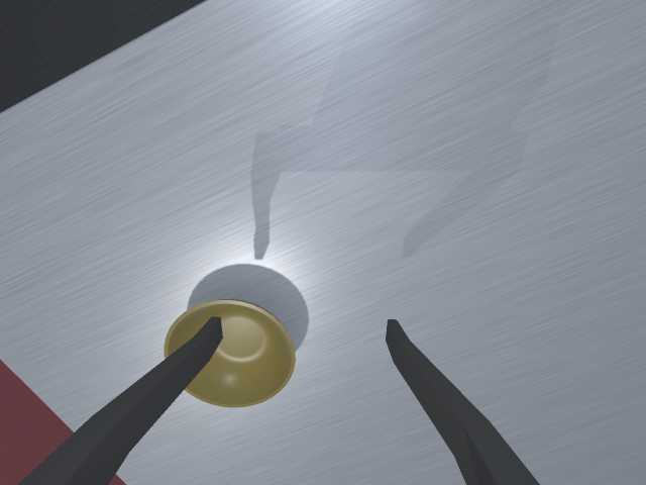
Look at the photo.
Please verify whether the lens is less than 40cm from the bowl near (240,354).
Yes.
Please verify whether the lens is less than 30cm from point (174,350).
Yes.
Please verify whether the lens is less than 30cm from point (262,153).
Yes.
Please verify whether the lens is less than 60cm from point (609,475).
Yes.
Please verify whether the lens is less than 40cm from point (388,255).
Yes.
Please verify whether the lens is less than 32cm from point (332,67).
Yes.
